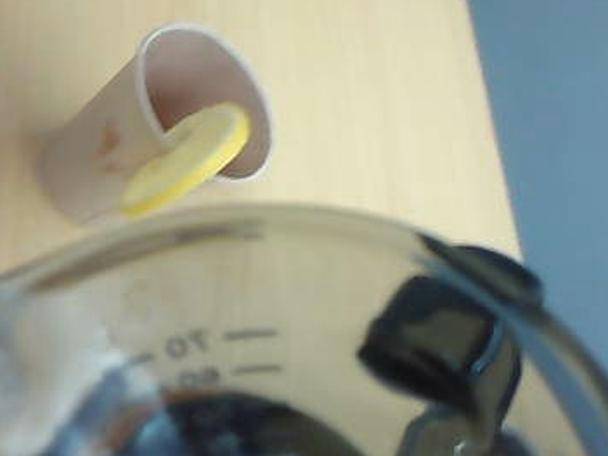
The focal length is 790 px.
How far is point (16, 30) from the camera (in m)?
0.395
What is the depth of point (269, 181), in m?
0.499
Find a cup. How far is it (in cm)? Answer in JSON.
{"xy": [182, 71], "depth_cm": 37.4}
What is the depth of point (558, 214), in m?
1.833
